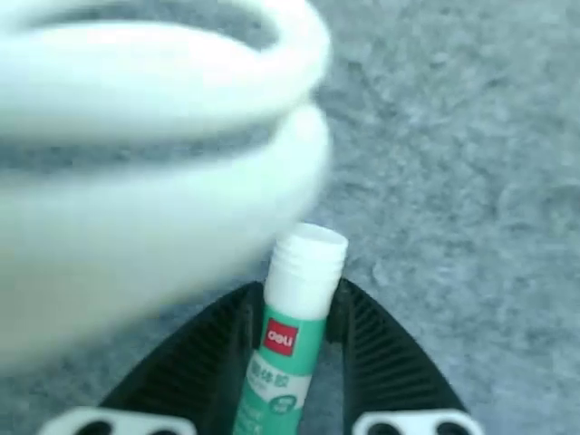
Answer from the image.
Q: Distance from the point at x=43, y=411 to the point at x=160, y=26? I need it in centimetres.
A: 13.6
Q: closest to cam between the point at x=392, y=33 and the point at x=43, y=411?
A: point at x=392, y=33
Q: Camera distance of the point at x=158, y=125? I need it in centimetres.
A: 11.6
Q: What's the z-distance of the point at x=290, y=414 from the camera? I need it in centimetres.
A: 11.7
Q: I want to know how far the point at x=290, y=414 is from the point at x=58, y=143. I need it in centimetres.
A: 10.4
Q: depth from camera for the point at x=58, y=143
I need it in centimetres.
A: 12.1
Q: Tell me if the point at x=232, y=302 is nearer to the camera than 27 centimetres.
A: yes
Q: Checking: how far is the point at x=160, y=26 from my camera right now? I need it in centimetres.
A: 11.2
